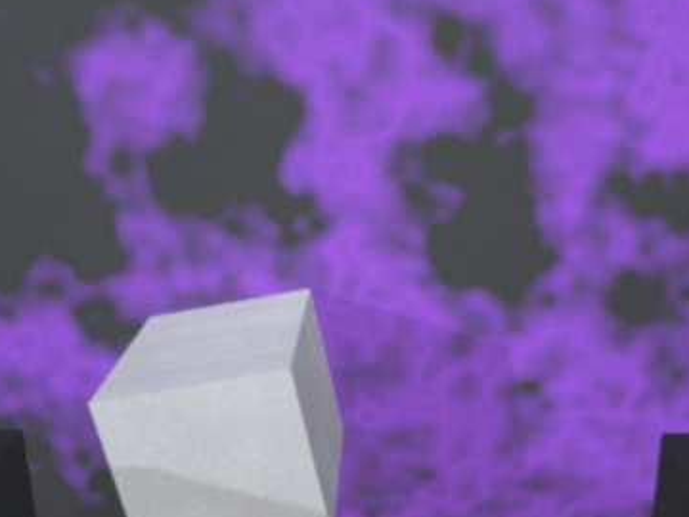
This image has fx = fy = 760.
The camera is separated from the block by 11.2cm.
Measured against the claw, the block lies left.
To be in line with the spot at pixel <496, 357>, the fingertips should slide 2.7cm right.
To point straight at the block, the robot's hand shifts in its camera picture up.
